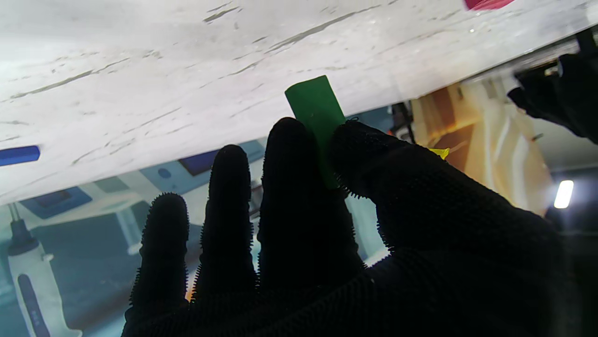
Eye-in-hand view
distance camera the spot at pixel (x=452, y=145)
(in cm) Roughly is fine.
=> 123
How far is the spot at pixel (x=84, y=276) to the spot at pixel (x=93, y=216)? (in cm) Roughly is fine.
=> 11
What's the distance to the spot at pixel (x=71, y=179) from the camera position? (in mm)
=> 290
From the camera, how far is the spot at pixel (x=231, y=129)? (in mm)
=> 321
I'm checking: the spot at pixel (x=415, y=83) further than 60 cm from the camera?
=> no
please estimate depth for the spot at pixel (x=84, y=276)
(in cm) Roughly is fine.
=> 47
